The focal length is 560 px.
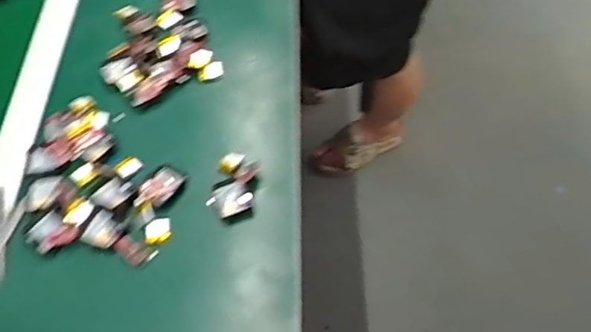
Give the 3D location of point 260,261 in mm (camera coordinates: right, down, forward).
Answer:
(-33, 91, 528)

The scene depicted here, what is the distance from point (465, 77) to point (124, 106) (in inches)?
50.44

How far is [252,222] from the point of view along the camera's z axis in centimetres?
54.9

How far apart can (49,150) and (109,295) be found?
0.189 m

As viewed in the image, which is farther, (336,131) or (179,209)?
(336,131)

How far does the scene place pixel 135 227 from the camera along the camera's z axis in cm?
54.7

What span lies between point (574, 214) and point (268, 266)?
46.19 inches

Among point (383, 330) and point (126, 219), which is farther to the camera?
point (383, 330)

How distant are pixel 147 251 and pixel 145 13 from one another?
0.336 m

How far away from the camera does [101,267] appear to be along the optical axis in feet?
1.718

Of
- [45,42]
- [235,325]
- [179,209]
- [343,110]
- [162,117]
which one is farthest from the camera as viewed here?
[343,110]

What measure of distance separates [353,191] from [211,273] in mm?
836

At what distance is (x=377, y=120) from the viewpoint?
49.99 inches

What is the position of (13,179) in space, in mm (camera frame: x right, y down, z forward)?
(-299, 14, 588)

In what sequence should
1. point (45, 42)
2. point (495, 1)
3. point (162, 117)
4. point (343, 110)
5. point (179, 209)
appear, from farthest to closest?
point (495, 1)
point (343, 110)
point (45, 42)
point (162, 117)
point (179, 209)

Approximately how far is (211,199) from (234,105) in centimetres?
12.2

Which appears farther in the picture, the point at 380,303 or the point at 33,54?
the point at 380,303

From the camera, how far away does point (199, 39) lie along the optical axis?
0.684 meters

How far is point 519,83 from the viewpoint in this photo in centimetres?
168.3

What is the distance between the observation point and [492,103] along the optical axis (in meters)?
1.713

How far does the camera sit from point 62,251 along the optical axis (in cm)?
53.5

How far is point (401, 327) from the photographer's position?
132.5cm

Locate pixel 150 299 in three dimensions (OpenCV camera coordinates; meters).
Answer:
(-0.134, 0.124, 0.513)
